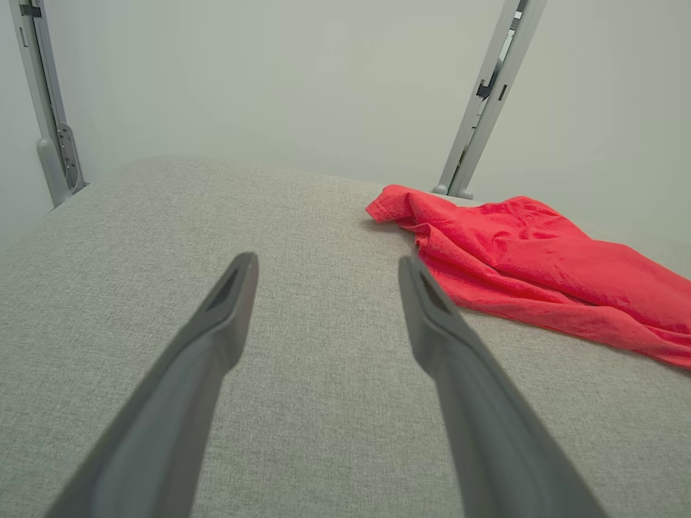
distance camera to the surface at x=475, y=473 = 61 mm.
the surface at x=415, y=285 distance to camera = 94 mm.
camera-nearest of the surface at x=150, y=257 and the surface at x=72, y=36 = The surface at x=150, y=257.
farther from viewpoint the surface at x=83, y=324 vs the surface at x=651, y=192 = The surface at x=651, y=192.
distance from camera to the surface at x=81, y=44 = 707 mm.
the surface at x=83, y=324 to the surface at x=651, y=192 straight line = 1247 mm.
